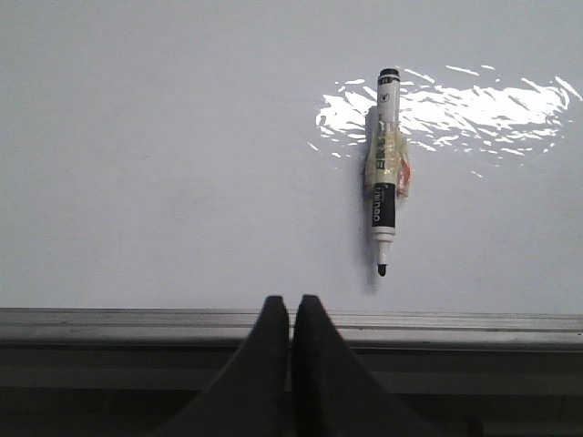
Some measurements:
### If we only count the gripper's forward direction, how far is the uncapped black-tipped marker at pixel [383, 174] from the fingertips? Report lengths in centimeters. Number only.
17.0

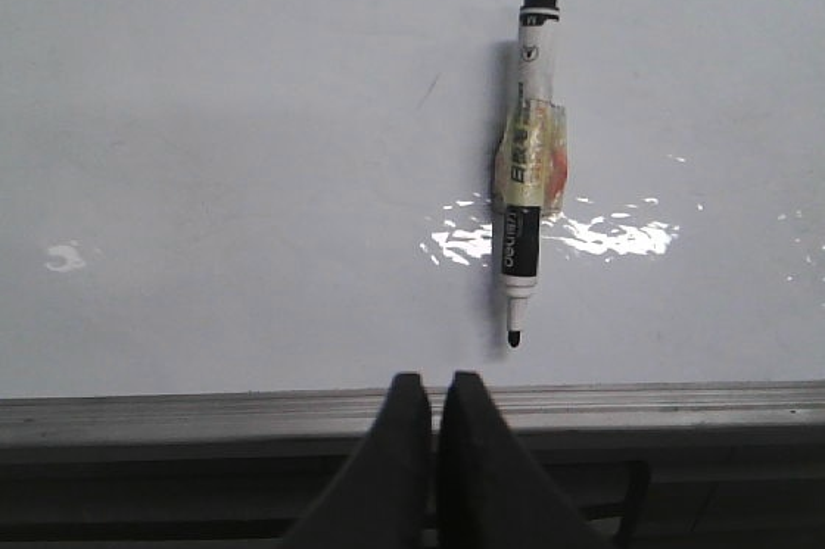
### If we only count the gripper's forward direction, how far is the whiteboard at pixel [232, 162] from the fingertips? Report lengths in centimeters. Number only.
18.4

